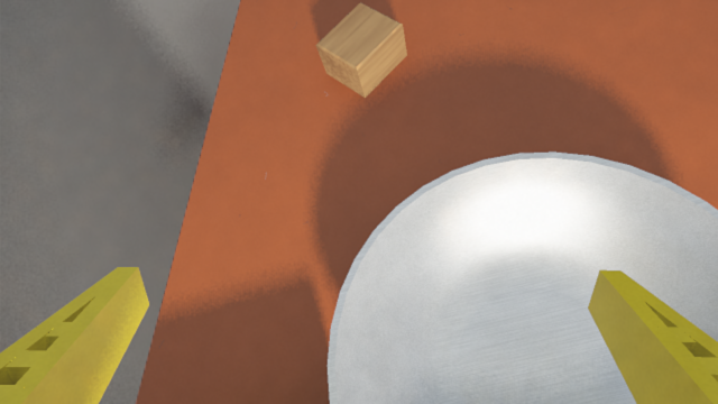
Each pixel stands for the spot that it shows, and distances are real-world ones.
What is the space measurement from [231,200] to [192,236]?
30 millimetres

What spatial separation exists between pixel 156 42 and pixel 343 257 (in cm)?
66.0

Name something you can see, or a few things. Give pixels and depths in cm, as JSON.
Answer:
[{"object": "block", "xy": [362, 48], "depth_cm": 26.3}, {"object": "bowl", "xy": [515, 283], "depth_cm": 21.5}]

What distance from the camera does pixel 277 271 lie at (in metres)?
0.246

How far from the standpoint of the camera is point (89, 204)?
60.8cm

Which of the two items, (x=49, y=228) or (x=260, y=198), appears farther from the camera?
(x=49, y=228)

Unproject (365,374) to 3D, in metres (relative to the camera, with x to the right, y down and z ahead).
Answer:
(0.003, 0.071, 0.191)

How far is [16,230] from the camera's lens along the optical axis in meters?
0.508

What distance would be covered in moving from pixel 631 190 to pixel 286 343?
0.560 feet

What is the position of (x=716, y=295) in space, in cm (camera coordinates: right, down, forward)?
(13.9, 3.6, 18.0)

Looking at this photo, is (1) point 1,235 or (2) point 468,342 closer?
(2) point 468,342

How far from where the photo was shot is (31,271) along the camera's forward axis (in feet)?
1.727

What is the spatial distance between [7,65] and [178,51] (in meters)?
0.332

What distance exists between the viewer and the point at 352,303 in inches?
7.59

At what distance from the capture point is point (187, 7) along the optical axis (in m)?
0.830

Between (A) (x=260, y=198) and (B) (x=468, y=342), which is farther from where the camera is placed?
(A) (x=260, y=198)

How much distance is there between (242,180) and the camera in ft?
0.901

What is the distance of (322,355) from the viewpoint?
223 mm
